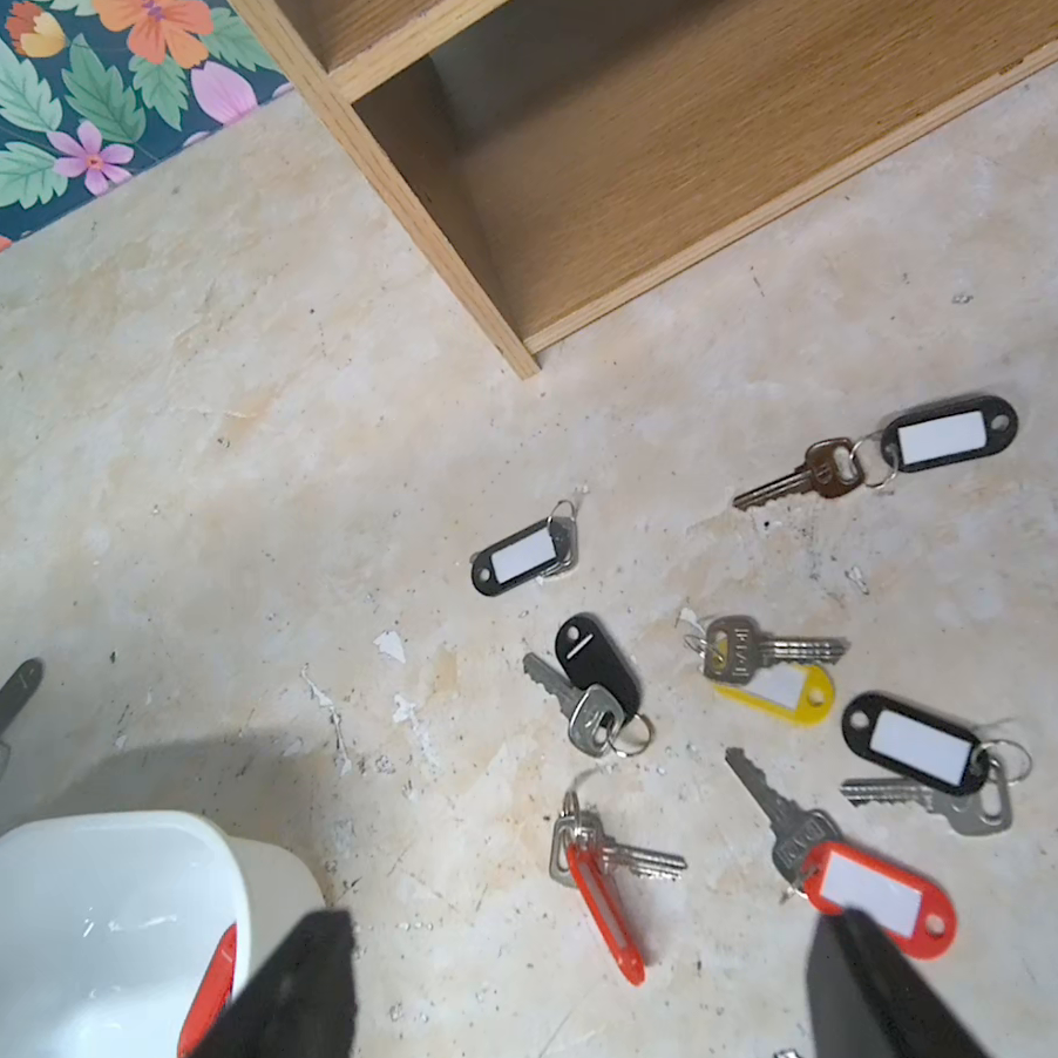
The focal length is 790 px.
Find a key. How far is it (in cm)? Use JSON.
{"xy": [832, 470], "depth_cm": 32.0}
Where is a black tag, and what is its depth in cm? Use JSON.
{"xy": [917, 744], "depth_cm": 27.2}
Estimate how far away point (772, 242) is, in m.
0.37
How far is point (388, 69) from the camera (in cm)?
24.0
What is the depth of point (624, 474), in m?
0.35
